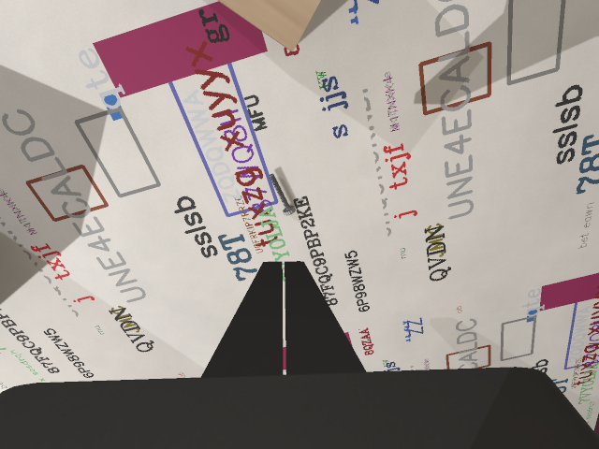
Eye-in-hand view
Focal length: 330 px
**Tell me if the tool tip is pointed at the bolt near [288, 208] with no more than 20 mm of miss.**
Yes.

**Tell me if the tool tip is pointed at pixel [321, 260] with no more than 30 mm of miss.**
No.

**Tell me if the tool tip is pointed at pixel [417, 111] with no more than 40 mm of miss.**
No.

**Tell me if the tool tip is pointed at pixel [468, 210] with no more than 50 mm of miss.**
No.

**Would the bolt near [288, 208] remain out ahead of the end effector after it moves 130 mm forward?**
No.

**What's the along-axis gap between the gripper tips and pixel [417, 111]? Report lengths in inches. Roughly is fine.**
3

